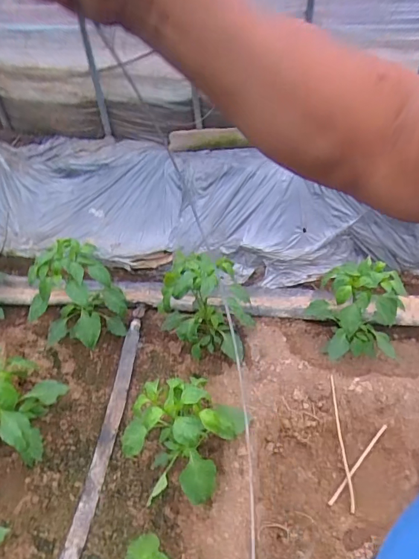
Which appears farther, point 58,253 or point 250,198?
point 250,198

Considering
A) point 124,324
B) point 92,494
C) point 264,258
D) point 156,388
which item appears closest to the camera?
point 156,388

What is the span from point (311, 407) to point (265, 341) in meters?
0.285

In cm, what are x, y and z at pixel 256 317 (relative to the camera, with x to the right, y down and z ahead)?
(19.3, 15.4, 168.3)

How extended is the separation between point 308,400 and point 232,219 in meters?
0.823

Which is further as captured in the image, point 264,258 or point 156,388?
point 264,258

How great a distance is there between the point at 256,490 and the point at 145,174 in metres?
1.236

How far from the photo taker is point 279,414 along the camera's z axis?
1378 mm

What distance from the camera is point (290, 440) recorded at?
135.3cm

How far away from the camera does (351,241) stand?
71.74 inches

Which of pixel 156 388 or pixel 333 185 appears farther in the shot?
pixel 156 388

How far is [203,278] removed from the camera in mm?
1396

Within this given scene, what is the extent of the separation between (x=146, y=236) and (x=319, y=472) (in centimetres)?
110.2

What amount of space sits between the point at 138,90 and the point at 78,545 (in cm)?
152.4

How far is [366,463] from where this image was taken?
1.321 m

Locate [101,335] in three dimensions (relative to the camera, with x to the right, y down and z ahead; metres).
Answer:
(-0.417, 0.216, 1.597)

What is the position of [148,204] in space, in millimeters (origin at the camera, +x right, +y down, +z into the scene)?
(-257, -319, 1751)

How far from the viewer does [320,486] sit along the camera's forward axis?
1277mm

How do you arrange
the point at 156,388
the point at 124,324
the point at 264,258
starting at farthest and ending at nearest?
the point at 264,258
the point at 124,324
the point at 156,388

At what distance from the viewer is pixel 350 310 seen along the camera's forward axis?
139.3 cm

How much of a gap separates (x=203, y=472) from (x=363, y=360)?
755 millimetres

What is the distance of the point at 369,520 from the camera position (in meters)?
1.212

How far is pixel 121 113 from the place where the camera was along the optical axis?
167.4 centimetres
